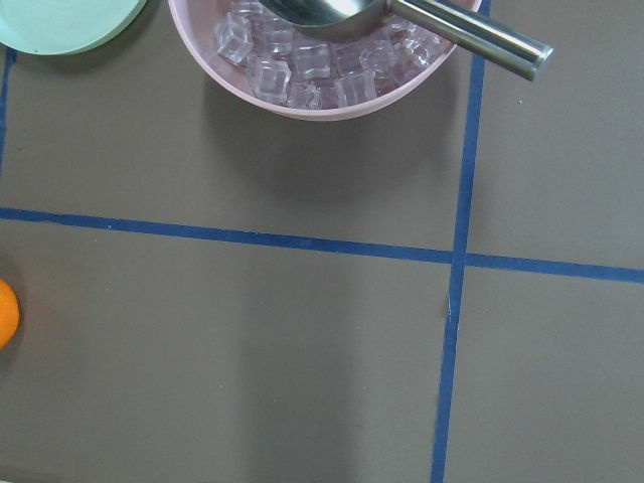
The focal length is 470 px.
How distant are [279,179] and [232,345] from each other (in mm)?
141

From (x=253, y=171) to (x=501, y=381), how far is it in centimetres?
25.6

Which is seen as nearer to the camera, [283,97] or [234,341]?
[283,97]

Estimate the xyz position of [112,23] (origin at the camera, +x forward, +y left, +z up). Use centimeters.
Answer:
(39.3, 17.8, 18.3)

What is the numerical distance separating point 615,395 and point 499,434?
0.09 meters

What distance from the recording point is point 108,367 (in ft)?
1.28

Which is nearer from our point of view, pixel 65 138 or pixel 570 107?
pixel 570 107

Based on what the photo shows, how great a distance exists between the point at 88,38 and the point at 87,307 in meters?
0.23

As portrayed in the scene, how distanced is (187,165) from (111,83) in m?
0.10

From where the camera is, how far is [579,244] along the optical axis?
353mm

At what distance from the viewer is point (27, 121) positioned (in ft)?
1.33

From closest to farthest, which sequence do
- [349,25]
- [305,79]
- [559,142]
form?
[349,25], [305,79], [559,142]

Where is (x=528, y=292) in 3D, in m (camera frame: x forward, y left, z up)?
(0.356, -0.157, -0.040)

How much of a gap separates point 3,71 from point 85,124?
0.09 m

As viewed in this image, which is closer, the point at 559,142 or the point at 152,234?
the point at 559,142

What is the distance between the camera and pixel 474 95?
0.36 meters

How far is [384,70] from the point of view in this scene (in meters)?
0.32

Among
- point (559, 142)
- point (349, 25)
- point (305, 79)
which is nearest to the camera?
point (349, 25)

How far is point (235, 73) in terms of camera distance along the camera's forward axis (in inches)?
13.06

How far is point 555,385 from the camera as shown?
352 millimetres

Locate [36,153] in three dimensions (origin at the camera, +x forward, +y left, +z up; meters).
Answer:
(0.405, 0.250, 0.075)

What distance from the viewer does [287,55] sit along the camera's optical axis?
332 mm

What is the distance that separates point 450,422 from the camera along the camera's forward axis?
359mm
